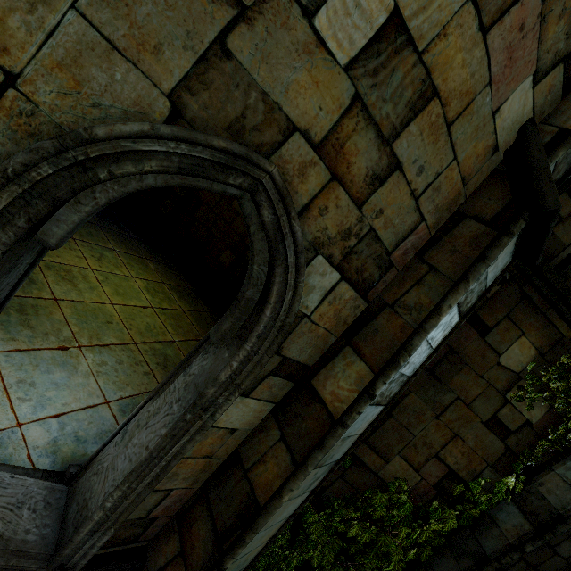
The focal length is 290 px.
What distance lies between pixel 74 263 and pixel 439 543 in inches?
338

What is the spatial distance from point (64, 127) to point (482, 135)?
2867 mm

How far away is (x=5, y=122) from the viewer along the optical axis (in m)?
1.41

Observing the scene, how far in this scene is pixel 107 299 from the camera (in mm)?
6230

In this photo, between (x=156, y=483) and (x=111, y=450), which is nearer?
(x=156, y=483)

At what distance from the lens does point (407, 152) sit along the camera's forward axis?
2033 millimetres

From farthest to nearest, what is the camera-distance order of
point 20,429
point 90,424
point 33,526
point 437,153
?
point 90,424, point 20,429, point 33,526, point 437,153

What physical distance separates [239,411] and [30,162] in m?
2.35

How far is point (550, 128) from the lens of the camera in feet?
8.07

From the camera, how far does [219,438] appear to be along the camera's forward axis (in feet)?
9.05

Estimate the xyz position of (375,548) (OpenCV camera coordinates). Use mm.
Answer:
(1337, 3919, 4258)

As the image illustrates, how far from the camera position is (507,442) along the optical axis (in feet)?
14.6

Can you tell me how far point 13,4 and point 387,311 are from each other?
2997 mm

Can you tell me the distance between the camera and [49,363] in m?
4.21

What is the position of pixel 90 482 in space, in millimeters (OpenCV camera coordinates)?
(-1924, 1942, 2818)

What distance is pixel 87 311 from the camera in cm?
554

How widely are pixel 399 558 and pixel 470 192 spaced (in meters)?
5.11

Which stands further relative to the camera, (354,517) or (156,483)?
(354,517)

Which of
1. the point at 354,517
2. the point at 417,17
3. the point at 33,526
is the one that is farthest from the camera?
the point at 354,517

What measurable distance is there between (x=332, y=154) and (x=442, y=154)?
39.4 inches

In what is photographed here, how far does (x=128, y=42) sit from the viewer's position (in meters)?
1.41

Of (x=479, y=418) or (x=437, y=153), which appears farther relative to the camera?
(x=479, y=418)

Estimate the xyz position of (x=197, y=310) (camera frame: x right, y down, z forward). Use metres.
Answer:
(-2.75, 0.80, 8.95)
